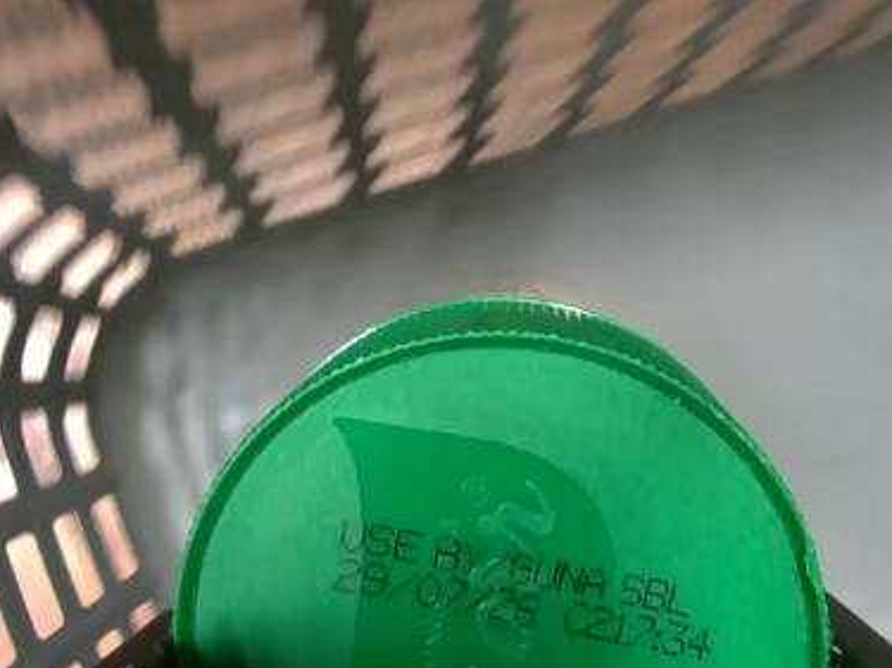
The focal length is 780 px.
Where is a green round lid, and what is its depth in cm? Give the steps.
Position in the image: (503, 590)
Edges: (191, 538), (807, 535)
Apparent size = √((807 − 191)² + (538 − 535)²) = 616 px
Actual size ≈ 6.0 cm
Depth = focal length × actual size ÷ apparent size = 780 × 6.0 ÷ 616 = 7.6 cm
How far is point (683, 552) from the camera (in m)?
0.074
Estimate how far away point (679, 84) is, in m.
0.264
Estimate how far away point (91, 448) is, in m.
0.237
